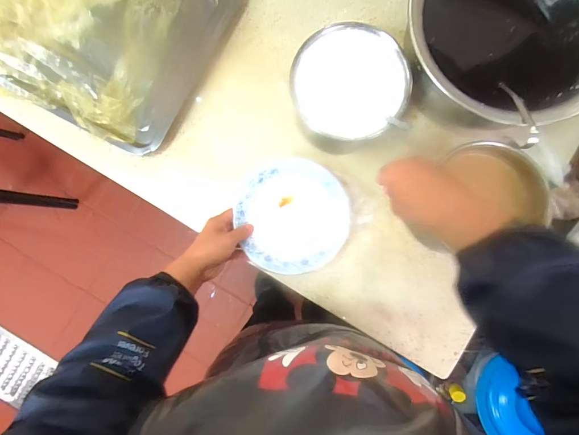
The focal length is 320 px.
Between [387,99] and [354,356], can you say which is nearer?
[354,356]

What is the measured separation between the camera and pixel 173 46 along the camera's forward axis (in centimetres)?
52.2

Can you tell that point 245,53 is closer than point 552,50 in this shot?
No

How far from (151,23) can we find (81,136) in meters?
0.216

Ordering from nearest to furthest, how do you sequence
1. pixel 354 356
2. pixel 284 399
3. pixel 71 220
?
pixel 284 399
pixel 354 356
pixel 71 220

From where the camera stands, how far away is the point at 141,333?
1.041 feet

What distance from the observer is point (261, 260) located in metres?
0.466

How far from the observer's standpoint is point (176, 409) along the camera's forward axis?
0.215 m

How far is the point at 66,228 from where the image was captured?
1392 mm

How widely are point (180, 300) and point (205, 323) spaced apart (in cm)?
102.0

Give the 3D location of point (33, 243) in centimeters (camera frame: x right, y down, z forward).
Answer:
(-112.4, 11.6, 139.0)

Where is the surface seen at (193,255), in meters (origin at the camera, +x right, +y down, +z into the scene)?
(-0.122, 0.049, 0.405)

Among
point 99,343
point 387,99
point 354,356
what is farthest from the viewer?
point 387,99

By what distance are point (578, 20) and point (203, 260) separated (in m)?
0.576

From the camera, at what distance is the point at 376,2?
1.744 ft

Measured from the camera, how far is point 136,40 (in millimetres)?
517

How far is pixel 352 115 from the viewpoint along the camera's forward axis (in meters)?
0.422

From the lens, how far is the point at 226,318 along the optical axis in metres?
1.304

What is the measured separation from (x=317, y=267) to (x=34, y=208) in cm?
131.6

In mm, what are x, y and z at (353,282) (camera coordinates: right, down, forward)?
(104, 105, 514)

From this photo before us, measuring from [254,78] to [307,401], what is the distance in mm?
476

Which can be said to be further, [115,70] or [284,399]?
[115,70]

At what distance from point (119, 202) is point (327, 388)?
4.620 ft
